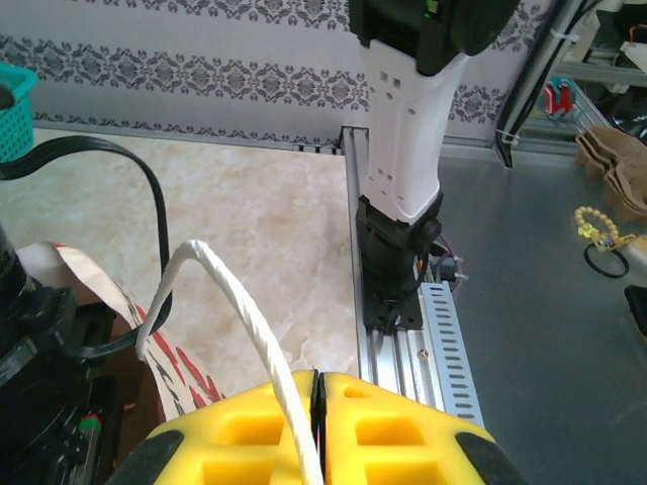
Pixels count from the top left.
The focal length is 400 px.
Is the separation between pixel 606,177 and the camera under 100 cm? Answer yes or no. Yes
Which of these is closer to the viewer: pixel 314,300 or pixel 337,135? Pixel 314,300
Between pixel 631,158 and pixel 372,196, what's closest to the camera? Pixel 372,196
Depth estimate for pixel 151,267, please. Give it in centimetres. 49.8 cm
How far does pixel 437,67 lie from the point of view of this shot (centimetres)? 23.1 cm
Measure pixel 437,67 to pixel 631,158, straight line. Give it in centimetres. 63.2 cm
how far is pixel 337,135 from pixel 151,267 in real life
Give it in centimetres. 42.4 cm
